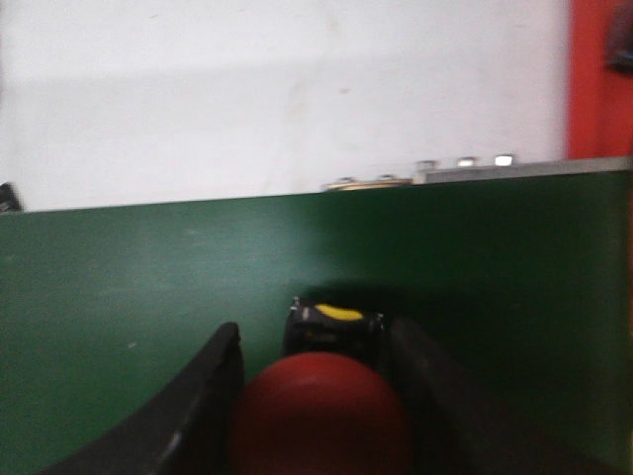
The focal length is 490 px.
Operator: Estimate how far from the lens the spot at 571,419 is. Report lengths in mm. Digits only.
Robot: 173
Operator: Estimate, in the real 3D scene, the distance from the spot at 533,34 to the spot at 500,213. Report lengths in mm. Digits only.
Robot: 120
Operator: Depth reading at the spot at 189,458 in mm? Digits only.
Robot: 69
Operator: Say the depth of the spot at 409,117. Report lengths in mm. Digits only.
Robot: 248
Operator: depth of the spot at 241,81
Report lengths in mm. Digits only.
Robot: 255
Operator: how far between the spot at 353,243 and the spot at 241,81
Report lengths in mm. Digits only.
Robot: 123
